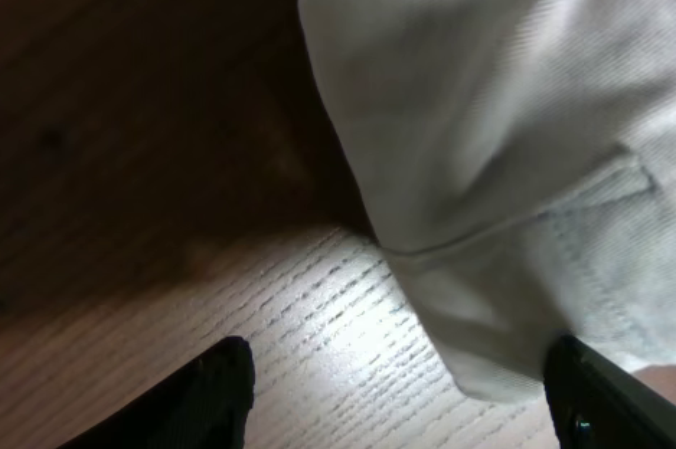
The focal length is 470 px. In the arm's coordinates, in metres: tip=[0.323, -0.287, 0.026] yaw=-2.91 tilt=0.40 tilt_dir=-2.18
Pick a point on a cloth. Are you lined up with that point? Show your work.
Cloth: pixel (590, 88)
Spot straight below the gripper: (360, 295)
Error right in the picture ≈ 0.040 m
Error up in the picture ≈ 0.054 m
Picture right, in the arm's axes = (cos(yaw), sin(yaw)) = (cos(-2.91), sin(-2.91)) = (-0.973, -0.230)
Picture up, in the arm's axes = (-sin(yaw), cos(yaw)) = (0.230, -0.973)
Move = error right × picture right + error up × picture up = 0.040 × (-0.973, -0.230) + 0.054 × (0.230, -0.973) = (-0.027, -0.062) m
New position = tip + move = (0.323, -0.287) + (-0.027, -0.062) = (0.296, -0.349) m
Distance to move = √((-0.027)² + (-0.062)²) = 0.068 m
Lined up (within 0.02 m)? 0.068 ≥ 0.02, so no
